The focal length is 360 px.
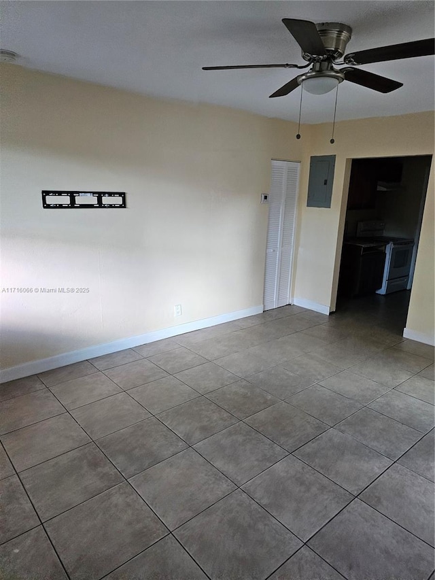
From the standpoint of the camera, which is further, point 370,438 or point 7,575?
point 370,438

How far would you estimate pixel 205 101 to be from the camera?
3.76 metres

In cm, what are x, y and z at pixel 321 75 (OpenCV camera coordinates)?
(59, -121, 207)

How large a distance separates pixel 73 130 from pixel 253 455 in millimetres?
2935

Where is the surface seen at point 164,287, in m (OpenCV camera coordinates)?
(-0.59, -0.03, 4.03)

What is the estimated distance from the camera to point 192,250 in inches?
164

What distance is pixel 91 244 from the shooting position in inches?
134

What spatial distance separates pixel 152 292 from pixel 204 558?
2647 millimetres

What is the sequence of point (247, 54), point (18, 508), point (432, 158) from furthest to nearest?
point (432, 158) → point (247, 54) → point (18, 508)

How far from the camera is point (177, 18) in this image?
1.90 m

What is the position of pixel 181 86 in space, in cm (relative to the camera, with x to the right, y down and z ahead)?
(-31, -174, 312)

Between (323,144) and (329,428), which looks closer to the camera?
(329,428)

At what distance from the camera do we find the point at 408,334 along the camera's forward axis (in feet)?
14.2

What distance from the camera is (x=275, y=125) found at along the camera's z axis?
15.0ft

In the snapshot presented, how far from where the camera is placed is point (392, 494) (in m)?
2.08

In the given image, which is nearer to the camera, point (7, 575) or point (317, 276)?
point (7, 575)

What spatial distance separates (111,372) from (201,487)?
1.60 metres

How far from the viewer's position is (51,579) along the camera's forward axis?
159 cm

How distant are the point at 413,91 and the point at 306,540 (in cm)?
342

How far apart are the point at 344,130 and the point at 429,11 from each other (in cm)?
288

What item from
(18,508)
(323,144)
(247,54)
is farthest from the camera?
(323,144)

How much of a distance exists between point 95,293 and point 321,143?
3.49 metres

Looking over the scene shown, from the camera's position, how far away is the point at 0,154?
280 centimetres
